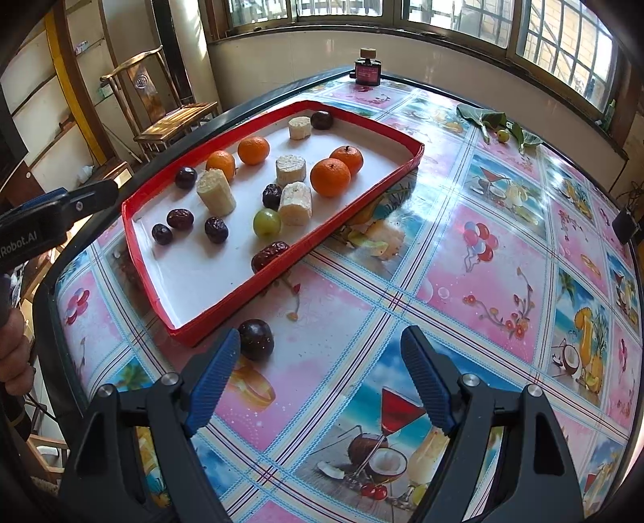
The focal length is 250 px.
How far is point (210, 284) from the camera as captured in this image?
6.96 inches

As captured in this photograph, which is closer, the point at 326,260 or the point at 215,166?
the point at 326,260

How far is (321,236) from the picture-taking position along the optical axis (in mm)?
177

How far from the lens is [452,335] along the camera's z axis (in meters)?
0.15

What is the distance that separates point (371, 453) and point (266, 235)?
16.7 cm

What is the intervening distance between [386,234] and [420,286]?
0.05 metres

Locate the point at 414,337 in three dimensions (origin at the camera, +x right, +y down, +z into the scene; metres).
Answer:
(0.041, 0.031, 0.096)

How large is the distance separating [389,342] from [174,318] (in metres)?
0.16

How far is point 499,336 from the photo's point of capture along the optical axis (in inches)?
5.63

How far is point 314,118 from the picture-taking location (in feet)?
0.91

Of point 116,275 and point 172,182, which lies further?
point 172,182

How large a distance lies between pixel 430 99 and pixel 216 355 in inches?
20.74

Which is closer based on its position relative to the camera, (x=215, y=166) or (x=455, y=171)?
(x=215, y=166)

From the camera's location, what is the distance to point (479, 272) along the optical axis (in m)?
0.17

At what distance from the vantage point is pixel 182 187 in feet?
0.77

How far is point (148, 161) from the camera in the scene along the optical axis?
1.16 m

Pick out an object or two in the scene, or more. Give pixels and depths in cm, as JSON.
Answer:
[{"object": "glossy picture-print tabletop", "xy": [483, 257], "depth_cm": 17.9}, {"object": "dark purple round plum", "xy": [256, 339], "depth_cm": 13.8}]

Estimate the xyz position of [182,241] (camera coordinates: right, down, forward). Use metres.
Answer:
(-0.124, -0.021, 0.201)
